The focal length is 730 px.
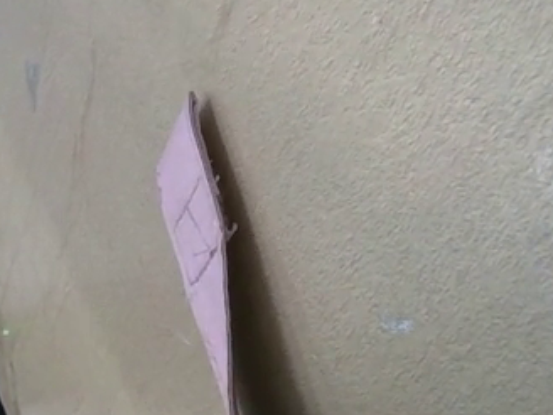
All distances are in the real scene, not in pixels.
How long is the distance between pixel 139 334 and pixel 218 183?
0.065 metres

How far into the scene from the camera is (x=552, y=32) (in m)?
0.087

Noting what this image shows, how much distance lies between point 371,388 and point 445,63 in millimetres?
53

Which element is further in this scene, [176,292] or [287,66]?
[176,292]

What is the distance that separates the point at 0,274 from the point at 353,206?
0.831 feet

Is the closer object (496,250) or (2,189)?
(496,250)

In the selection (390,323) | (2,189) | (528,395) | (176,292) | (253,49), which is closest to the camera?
(528,395)

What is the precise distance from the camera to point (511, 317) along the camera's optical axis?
0.311 feet

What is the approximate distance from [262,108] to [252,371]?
54 millimetres

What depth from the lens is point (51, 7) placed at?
0.769 feet

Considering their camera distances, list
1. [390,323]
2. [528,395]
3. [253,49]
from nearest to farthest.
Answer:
[528,395] < [390,323] < [253,49]

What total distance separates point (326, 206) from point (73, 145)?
0.418ft

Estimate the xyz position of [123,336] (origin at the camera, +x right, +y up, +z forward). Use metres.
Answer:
(-0.044, -0.037, 0.209)

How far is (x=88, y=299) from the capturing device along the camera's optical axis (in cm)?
23.0

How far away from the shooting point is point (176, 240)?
16.5cm

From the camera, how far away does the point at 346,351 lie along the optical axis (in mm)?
123

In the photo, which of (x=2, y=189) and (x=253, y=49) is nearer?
(x=253, y=49)

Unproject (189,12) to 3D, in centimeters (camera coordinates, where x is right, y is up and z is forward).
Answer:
(-1.9, 4.1, 15.9)

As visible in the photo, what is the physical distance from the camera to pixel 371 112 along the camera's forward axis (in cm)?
11.4

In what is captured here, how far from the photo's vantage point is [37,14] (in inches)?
9.70

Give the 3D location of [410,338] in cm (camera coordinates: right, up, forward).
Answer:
(2.0, -2.0, 11.0)

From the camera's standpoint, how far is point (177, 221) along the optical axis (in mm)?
163

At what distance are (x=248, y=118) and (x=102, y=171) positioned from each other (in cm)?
8.0
